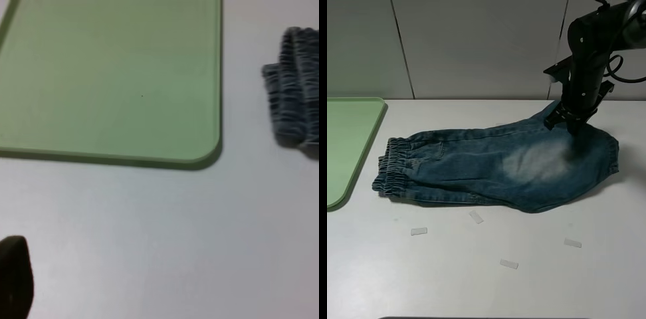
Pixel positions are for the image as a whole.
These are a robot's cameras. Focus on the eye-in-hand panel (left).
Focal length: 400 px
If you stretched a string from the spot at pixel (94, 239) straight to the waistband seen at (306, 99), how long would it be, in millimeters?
about 242 millimeters
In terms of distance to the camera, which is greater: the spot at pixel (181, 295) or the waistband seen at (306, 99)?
the waistband seen at (306, 99)
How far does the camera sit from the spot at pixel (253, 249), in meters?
about 0.360 meters
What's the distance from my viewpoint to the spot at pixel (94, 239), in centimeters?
about 36.4 centimeters
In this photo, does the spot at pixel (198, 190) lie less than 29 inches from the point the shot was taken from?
yes
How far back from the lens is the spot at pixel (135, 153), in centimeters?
about 40.4 centimeters
